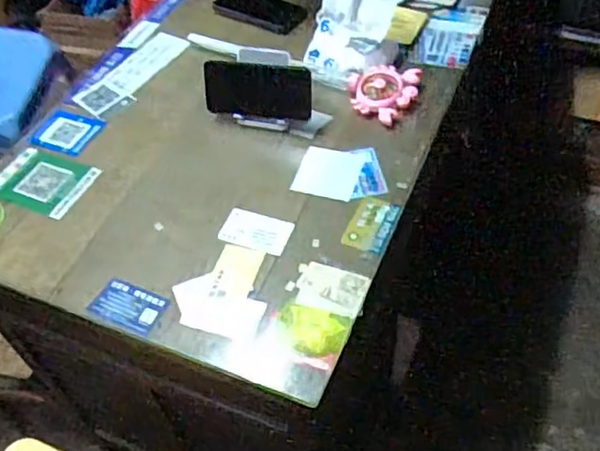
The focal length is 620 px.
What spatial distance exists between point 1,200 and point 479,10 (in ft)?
2.888

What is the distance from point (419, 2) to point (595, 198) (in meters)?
0.986

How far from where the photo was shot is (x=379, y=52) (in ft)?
3.304

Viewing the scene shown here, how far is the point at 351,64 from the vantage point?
102.0 centimetres

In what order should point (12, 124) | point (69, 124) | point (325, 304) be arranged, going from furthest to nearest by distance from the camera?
point (12, 124) > point (69, 124) > point (325, 304)

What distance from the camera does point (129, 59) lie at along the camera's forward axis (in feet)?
3.759

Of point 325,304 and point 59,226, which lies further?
point 59,226

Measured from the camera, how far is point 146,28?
119.3 centimetres

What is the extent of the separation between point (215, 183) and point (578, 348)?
3.482 feet

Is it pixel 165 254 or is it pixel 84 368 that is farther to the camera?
pixel 84 368

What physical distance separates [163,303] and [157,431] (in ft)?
2.431

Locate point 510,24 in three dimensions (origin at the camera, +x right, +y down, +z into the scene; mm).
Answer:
(610, -582, 1798)

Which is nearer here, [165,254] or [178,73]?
[165,254]

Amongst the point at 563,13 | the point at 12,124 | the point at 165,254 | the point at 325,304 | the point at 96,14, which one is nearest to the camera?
the point at 325,304

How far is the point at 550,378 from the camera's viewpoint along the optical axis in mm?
1487

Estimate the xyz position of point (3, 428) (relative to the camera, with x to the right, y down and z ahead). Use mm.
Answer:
(-696, 476, 1459)

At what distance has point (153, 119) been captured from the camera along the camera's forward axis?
1.022m

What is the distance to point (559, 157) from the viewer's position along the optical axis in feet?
6.121

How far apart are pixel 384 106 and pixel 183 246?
37.2 centimetres

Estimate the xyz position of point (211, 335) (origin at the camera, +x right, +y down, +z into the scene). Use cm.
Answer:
(-10.3, 12.8, 72.4)

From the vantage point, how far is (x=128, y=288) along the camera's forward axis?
0.778m

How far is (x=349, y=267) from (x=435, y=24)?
22.82 inches

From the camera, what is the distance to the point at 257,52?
939mm
